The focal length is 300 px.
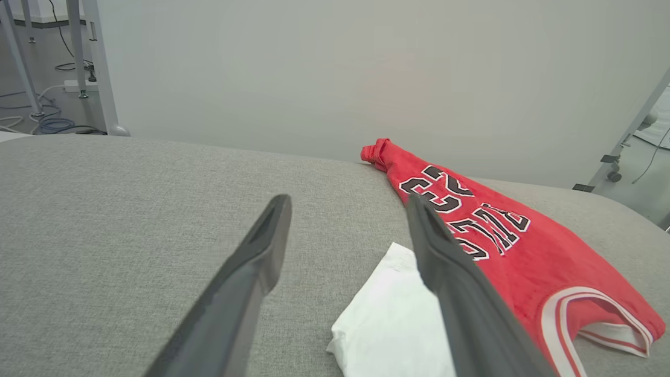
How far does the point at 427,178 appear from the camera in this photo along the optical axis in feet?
1.288

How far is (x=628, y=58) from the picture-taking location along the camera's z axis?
58.8 cm

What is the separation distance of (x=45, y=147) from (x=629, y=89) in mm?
1070

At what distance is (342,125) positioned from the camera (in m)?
0.659

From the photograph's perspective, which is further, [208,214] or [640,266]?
[640,266]

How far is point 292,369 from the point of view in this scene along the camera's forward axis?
18.9cm

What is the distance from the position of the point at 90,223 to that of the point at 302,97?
45.6 centimetres

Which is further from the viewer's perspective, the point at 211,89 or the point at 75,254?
the point at 211,89

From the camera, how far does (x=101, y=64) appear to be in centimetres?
57.7

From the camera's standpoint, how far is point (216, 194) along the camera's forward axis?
1.040ft

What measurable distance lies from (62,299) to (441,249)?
25.1 cm

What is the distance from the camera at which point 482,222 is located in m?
0.309

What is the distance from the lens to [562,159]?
72.7cm

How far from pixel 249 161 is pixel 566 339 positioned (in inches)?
14.90

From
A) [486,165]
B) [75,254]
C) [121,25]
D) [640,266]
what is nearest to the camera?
[75,254]

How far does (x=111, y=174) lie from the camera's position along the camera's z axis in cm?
31.7

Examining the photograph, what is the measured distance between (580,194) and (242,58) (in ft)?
2.322

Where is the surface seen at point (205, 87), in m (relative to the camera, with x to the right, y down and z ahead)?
(-0.270, -0.211, 0.606)

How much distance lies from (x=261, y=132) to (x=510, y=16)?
554 millimetres

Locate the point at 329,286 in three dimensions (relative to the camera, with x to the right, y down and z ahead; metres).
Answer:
(-0.005, 0.081, 0.245)

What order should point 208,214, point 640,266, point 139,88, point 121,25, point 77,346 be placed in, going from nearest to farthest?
point 77,346 < point 208,214 < point 640,266 < point 121,25 < point 139,88

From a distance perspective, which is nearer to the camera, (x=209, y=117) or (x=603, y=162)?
(x=209, y=117)

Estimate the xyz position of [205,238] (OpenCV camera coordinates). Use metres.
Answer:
(-0.115, 0.045, 0.263)
